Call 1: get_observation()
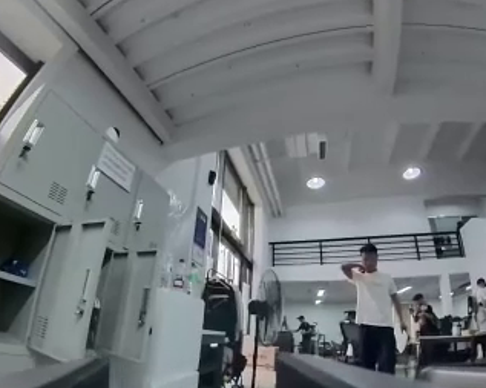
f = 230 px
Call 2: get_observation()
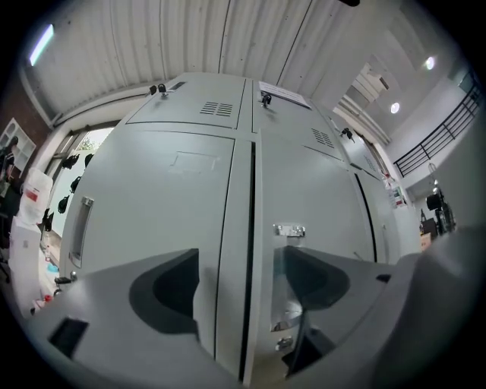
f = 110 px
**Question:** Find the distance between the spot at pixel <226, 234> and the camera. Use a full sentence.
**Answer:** As far as I can tell, the spot at pixel <226, 234> is 12 cm from the camera.

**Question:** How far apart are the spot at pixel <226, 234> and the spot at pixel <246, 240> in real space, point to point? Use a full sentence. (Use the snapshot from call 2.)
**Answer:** The Euclidean distance from the spot at pixel <226, 234> to the spot at pixel <246, 240> measures 2 cm.

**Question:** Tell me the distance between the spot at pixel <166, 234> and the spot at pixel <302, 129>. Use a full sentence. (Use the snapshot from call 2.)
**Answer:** As the crow flies, the spot at pixel <166, 234> to the spot at pixel <302, 129> is 35 cm.

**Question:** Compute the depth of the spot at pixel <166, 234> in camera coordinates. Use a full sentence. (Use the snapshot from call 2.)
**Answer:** The depth of the spot at pixel <166, 234> is 11 cm.

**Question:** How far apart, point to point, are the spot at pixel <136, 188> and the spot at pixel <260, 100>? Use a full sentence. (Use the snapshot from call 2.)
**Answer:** The segment joining the spot at pixel <136, 188> and the spot at pixel <260, 100> has a length of 36 cm.

